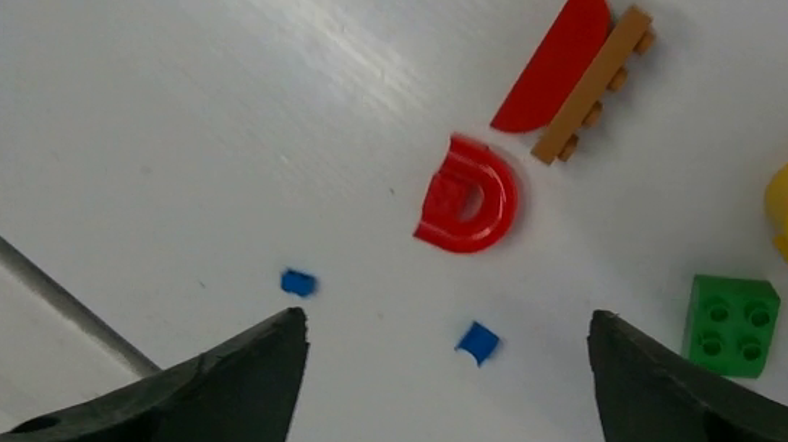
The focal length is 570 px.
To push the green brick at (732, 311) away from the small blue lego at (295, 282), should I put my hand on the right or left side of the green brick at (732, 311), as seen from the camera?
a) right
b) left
b
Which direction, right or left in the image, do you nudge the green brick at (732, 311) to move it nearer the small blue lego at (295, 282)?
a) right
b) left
b
